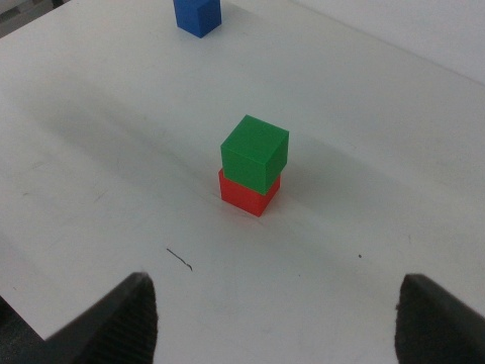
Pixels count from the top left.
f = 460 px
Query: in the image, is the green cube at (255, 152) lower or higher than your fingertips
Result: higher
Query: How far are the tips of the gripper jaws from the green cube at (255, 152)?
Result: 32.6 centimeters
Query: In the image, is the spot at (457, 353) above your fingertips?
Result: no
